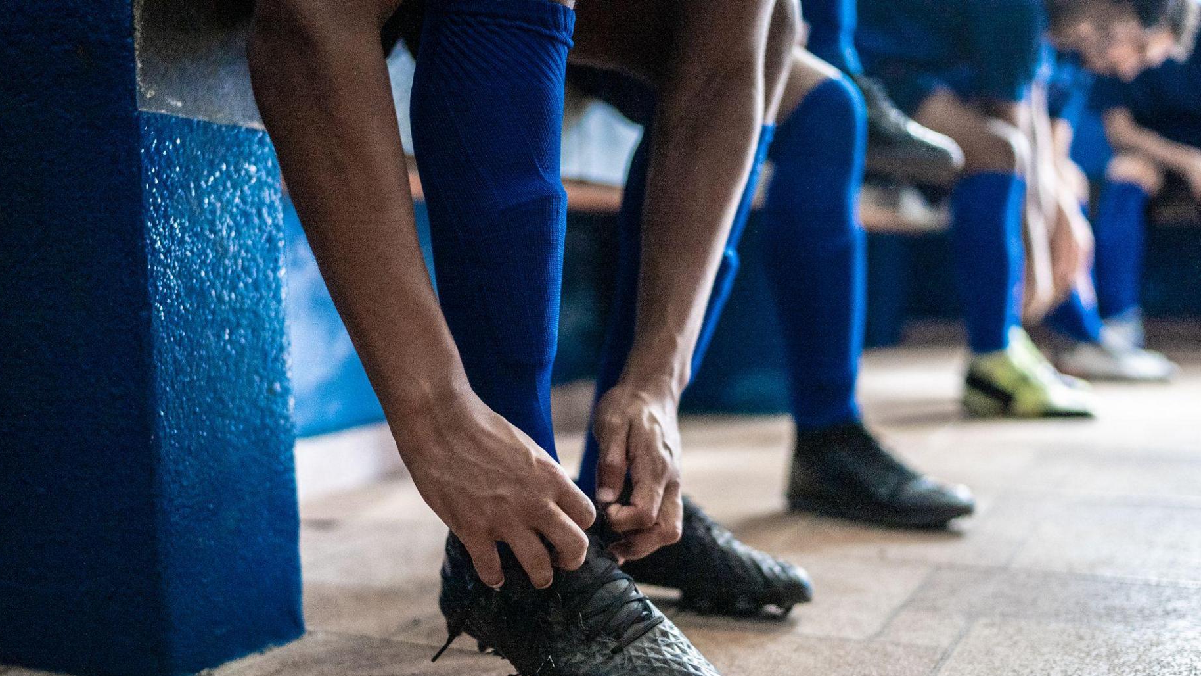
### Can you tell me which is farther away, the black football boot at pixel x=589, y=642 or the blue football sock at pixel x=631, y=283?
That would be the blue football sock.

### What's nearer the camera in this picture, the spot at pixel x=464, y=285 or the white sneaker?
Pretty sure it's the spot at pixel x=464, y=285.

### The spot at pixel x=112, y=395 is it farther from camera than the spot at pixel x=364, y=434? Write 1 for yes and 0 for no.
0

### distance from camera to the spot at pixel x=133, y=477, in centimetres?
It's roughly 115.0 cm from the lens.

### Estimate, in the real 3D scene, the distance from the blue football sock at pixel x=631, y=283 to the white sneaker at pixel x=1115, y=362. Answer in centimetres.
The distance is about 229.7 cm.

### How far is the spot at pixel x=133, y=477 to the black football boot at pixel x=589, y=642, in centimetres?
Around 38.4 cm.

